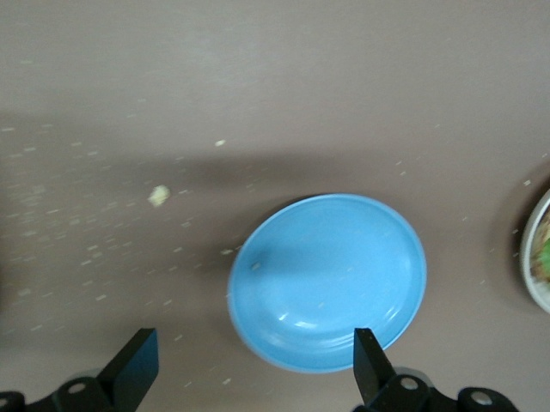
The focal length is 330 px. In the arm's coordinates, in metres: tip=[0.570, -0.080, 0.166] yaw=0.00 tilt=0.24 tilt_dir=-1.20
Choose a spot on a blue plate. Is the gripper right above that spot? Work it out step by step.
Blue plate: pixel (326, 280)
Where the gripper would land: (251, 219)
Error right in the image ≈ 0.076 m
Error up in the image ≈ -0.068 m
Image right, in the arm's axes = (cos(yaw), sin(yaw)) = (cos(0.00), sin(0.00)) = (1.000, 0.000)
Image up, in the arm's axes = (-sin(yaw), cos(yaw)) = (0.000, 1.000)
Move = error right · image right + error up · image up = 0.076 · (1.000, 0.000) + (-0.068) · (0.000, 1.000) = (0.076, -0.068) m
Target = tip + move = (0.570, -0.080) + (0.076, -0.068) = (0.646, -0.148) m
Distance to move = √(0.076² + (-0.068)²) = 0.102 m
Lined up (within 0.02 m)? 0.102 ≥ 0.02, so no
